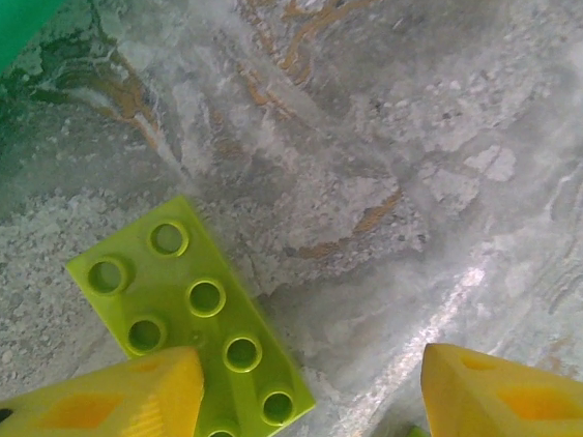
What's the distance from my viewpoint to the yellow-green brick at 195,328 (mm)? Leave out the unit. 97
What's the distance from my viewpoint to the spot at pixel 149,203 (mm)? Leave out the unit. 115
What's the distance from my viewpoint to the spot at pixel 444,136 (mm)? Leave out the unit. 125
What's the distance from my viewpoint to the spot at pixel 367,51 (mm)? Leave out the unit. 121
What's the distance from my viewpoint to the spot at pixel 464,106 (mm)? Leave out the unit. 126
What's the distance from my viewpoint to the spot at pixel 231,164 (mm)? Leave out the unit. 118
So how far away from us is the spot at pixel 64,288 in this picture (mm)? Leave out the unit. 113
